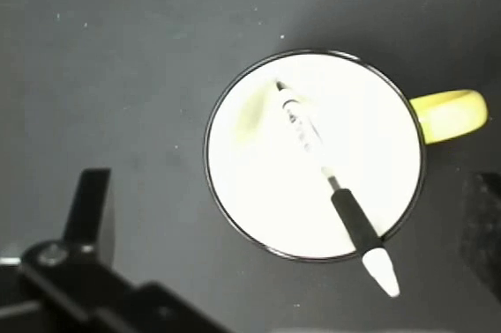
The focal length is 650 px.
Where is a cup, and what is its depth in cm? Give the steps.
Position in the image: (379, 126)
Endpoints: (306, 261), (364, 62)
Size in pixels = √((364 − 306)² + (261 − 62)²) = 207 px
True size ≈ 9.2 cm
Distance from the camera = focal length × true size ÷ size in pixels = 650 × 9.2 ÷ 207 = 28.9 cm
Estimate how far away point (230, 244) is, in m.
0.389
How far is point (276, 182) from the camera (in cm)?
30.5
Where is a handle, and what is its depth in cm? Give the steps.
Position in the image: (450, 110)
Endpoints: (419, 121), (486, 105)
Size in pixels = √((486 − 419)² + (121 − 105)²) = 69 px
True size ≈ 3.2 cm
Distance from the camera = focal length × true size ÷ size in pixels = 650 × 3.2 ÷ 69 = 30.1 cm
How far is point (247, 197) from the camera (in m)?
0.301
